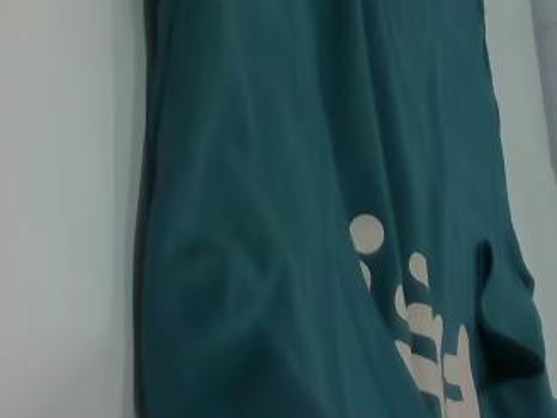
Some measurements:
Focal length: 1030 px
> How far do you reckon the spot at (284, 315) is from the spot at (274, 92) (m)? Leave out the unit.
0.071
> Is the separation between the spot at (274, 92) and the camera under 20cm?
Nope.
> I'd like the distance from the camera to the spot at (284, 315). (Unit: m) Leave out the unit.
0.238
